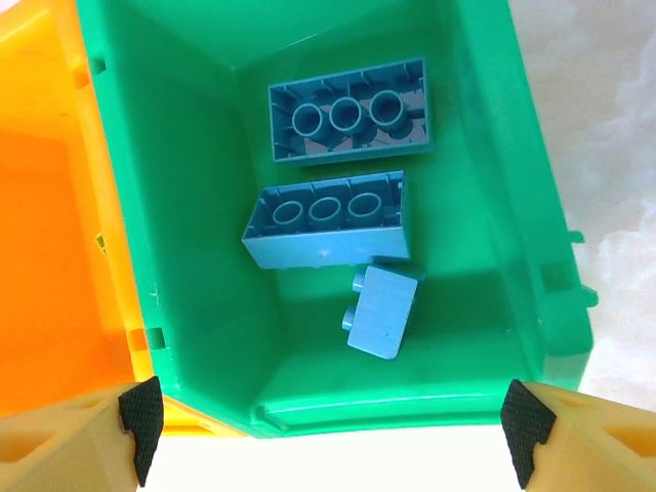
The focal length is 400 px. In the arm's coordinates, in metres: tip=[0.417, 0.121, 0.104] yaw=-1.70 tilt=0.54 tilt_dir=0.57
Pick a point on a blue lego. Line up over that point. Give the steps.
Blue lego: at (365, 113)
Where the gripper would land: (386, 340)
Error right in the picture ~ -0.012 m
Error up in the picture ~ 0.087 m
Picture right, in the arm's axes = (cos(yaw), sin(yaw)) = (cos(-1.70), sin(-1.70)) = (-0.129, -0.992)
Picture up, in the arm's axes = (-sin(yaw), cos(yaw)) = (0.992, -0.129)
Move = error right * picture right + error up * picture up = -0.012 * (-0.129, -0.992) + 0.087 * (0.992, -0.129) = (0.088, 0.001) m
Target = tip + move = (0.417, 0.121) + (0.088, 0.001) = (0.505, 0.122) m
Distance to move = sqrt(0.088**2 + 0.001**2) = 0.088 m
Lined up before moving (within 0.02 m)? 0.088 >= 0.02, so no
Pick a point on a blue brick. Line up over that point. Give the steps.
Blue brick: at (374, 325)
Where the gripper would land: (386, 340)
Error right in the picture ~ -0.005 m
Error up in the picture ~ 0.005 m
Picture right, in the arm's axes = (cos(yaw), sin(yaw)) = (cos(-1.70), sin(-1.70)) = (-0.129, -0.992)
Picture up, in the arm's axes = (-sin(yaw), cos(yaw)) = (0.992, -0.129)
Move = error right * picture right + error up * picture up = -0.005 * (-0.129, -0.992) + 0.005 * (0.992, -0.129) = (0.006, 0.004) m
Target = tip + move = (0.417, 0.121) + (0.006, 0.004) = (0.423, 0.125) m
Distance to move = sqrt(0.006**2 + 0.004**2) = 0.007 m
Lined up before moving (within 0.02 m)? 0.007 < 0.02, so yes
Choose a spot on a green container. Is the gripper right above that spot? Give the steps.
Green container: at (249, 349)
Where the gripper would land: (386, 340)
Error right in the picture ~ -0.055 m
Error up in the picture ~ -0.007 m
Picture right, in the arm's axes = (cos(yaw), sin(yaw)) = (cos(-1.70), sin(-1.70)) = (-0.129, -0.992)
Picture up, in the arm's axes = (-sin(yaw), cos(yaw)) = (0.992, -0.129)
Move = error right * picture right + error up * picture up = -0.055 * (-0.129, -0.992) + (-0.007) * (0.992, -0.129) = (0.000, 0.055) m
Target = tip + move = (0.417, 0.121) + (0.000, 0.055) = (0.417, 0.176) m
Distance to move = sqrt(0.000**2 + 0.055**2) = 0.055 m
Lined up (within 0.02 m)? 0.055 >= 0.02, so no
